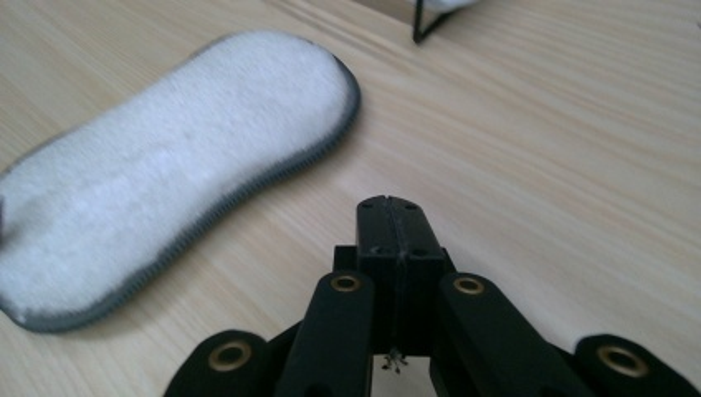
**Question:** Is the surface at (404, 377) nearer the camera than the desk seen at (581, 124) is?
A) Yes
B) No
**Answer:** A) Yes

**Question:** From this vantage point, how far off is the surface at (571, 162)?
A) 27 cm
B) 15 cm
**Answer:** B) 15 cm

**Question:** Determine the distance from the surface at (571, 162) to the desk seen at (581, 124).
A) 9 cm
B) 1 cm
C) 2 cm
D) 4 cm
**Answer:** C) 2 cm

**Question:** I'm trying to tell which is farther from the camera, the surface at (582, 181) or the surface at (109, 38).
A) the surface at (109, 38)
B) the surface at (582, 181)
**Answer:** A) the surface at (109, 38)

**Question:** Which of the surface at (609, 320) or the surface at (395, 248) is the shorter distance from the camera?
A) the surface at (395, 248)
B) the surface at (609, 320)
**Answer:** A) the surface at (395, 248)

